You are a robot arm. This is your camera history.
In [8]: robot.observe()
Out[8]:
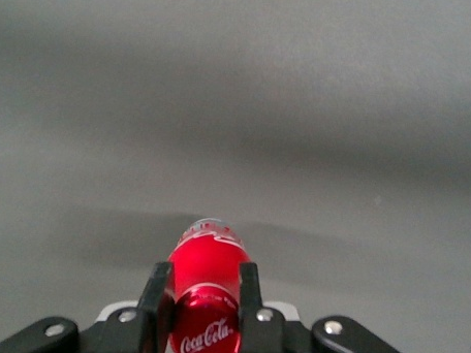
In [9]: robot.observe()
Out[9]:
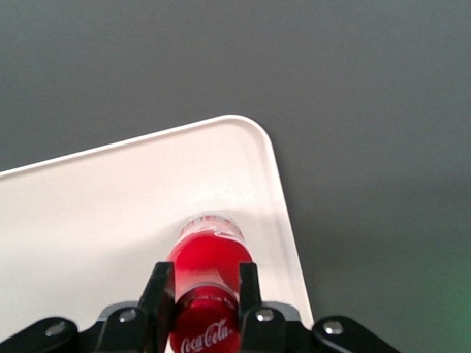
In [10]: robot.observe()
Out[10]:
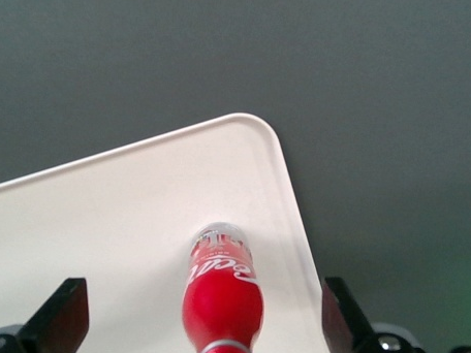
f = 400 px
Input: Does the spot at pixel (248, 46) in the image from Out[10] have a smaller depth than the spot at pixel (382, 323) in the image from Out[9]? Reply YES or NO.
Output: YES
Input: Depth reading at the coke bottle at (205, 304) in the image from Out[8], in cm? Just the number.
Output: 14.6
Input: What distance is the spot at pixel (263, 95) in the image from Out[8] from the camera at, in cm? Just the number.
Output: 36.9
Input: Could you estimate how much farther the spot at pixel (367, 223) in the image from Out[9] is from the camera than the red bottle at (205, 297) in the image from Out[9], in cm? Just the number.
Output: 21.6
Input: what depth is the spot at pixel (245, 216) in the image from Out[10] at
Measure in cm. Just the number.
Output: 35.3
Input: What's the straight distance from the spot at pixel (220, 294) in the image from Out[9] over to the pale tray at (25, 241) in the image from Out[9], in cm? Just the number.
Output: 24.8
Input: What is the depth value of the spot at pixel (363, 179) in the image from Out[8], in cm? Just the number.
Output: 37.9
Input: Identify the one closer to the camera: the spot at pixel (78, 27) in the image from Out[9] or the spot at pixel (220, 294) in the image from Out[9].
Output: spot at pixel (220, 294) in the image from Out[9]
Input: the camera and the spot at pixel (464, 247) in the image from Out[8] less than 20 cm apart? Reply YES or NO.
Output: NO
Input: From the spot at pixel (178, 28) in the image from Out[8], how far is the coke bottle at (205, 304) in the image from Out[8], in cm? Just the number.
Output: 28.6
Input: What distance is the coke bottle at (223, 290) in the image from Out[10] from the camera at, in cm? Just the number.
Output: 21.1
